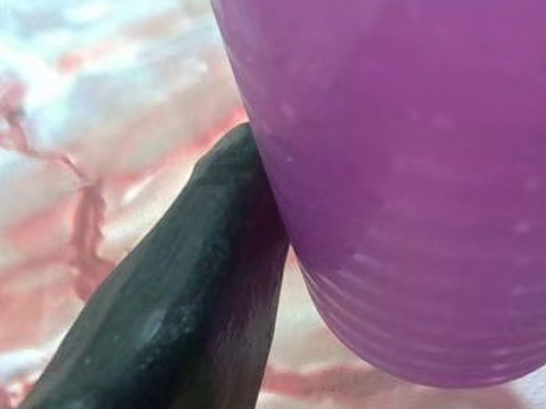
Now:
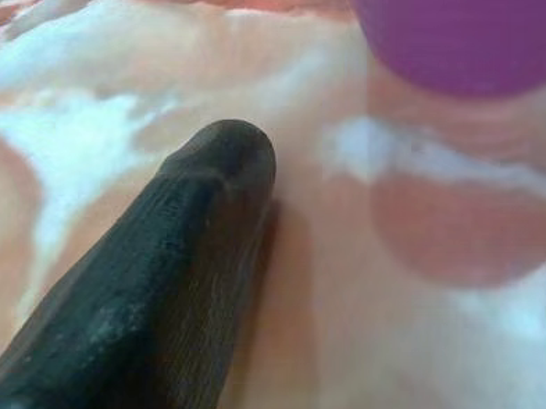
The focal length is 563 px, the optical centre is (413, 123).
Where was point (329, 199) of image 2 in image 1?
out of view
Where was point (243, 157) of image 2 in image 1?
on the gripper
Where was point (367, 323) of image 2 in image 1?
out of view
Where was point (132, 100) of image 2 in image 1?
out of view
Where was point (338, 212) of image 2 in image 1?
out of view
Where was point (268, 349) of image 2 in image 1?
out of view
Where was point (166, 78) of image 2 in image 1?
out of view
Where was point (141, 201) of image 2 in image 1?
on the gripper
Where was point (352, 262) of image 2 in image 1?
out of view
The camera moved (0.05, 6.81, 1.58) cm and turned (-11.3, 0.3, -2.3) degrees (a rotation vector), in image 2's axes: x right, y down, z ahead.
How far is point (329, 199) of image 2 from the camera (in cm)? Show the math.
Match in image 1: out of view, so can't triangulate
Depth by eye ~ 10.9 cm
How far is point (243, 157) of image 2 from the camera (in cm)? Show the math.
Match in image 1: it moves with the camera, so can't triangulate
Depth by eye ~ 9.0 cm
